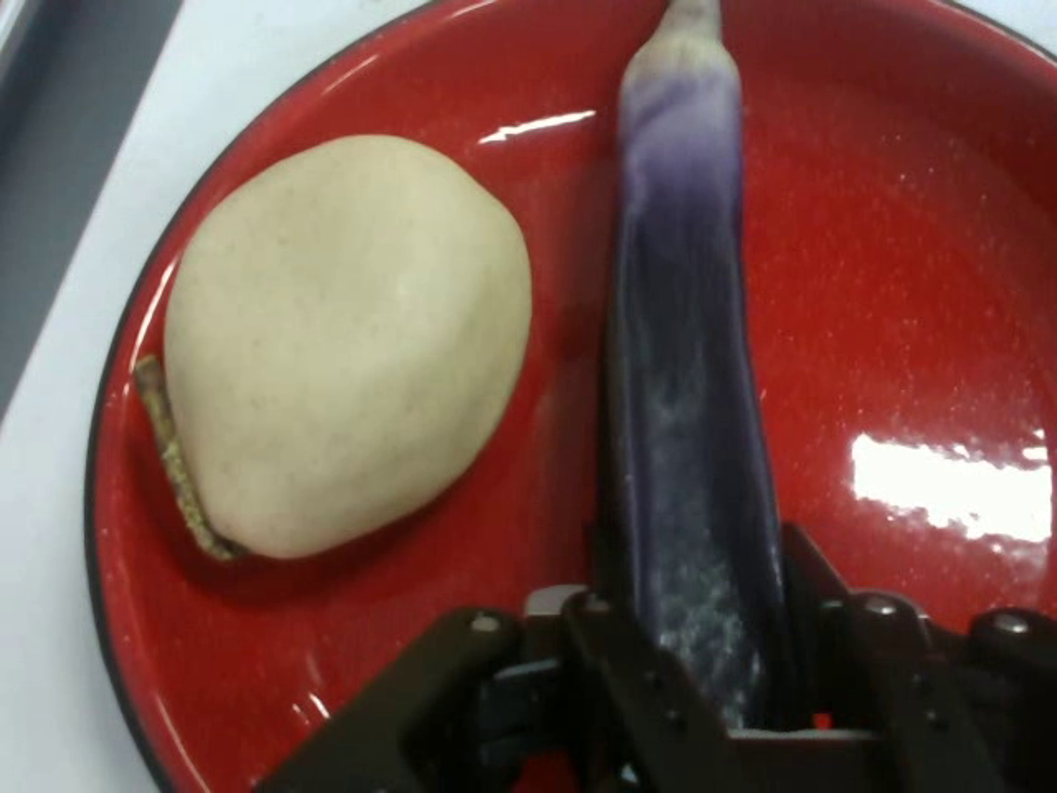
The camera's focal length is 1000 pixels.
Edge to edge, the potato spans 8.3 centimetres.
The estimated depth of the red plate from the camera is 24.0 centimetres.
